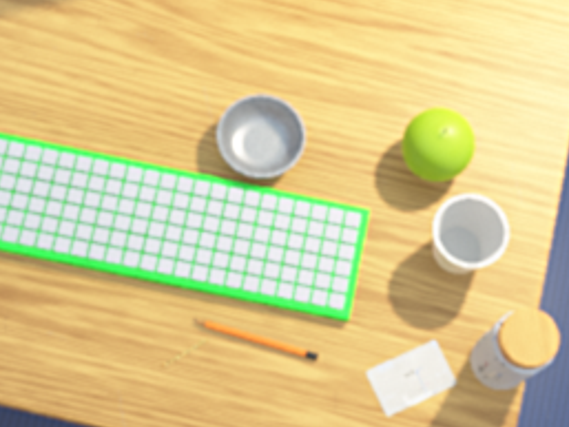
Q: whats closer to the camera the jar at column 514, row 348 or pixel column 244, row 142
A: The jar at column 514, row 348.
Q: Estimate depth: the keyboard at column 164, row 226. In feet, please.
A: Approx. 4ft.
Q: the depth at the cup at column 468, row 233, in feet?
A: Approx. 4ft.
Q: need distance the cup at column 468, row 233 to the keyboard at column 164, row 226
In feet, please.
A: Approx. 1ft.
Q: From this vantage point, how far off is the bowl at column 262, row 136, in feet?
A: Approx. 4ft.
